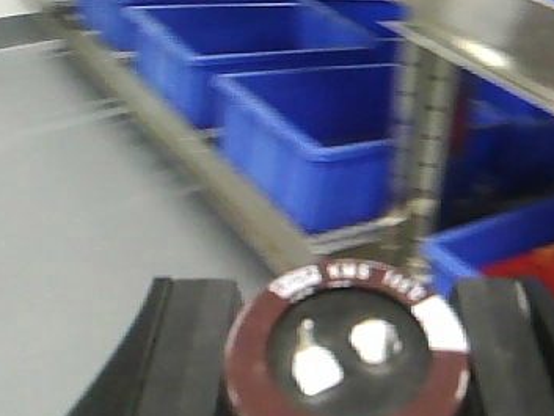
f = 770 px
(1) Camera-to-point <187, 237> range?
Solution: ~1.82 meters
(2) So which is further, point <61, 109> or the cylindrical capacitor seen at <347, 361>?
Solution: point <61, 109>
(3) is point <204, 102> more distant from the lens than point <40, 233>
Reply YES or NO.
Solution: NO
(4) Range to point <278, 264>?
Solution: ~1.37 meters
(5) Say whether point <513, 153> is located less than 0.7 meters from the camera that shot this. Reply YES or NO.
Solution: NO
